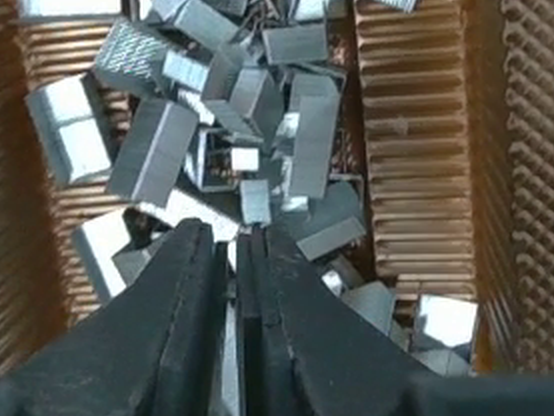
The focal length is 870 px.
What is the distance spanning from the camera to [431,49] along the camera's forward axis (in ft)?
0.56

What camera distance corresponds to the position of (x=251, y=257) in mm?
126

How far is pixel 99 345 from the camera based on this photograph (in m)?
0.09

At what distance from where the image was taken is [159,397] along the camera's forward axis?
8.0cm

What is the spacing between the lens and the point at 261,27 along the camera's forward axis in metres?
0.17

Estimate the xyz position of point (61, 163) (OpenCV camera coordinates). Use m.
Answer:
(-0.046, -0.010, 0.183)

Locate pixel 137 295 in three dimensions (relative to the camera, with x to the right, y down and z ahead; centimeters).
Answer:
(-1.7, 1.0, 10.6)

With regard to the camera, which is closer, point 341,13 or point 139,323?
point 139,323

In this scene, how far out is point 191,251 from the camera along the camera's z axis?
125 millimetres

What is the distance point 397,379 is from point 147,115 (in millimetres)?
108

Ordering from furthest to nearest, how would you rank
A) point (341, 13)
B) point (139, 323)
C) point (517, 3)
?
point (341, 13), point (517, 3), point (139, 323)

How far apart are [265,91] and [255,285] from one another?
70 mm

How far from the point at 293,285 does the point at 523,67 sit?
0.05 metres

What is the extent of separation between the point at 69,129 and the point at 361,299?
72mm

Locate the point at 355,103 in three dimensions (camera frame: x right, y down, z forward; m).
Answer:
(0.016, -0.022, 0.178)

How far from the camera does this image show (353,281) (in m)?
0.19

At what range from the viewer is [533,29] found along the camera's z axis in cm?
12.9

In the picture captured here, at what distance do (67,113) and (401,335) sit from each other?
3.34 inches

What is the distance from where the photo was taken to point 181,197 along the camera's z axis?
0.18 meters

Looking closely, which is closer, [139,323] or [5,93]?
[139,323]

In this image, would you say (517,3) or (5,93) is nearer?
(517,3)

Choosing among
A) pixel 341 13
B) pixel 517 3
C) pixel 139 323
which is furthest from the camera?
pixel 341 13

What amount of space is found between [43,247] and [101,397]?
11.9 centimetres
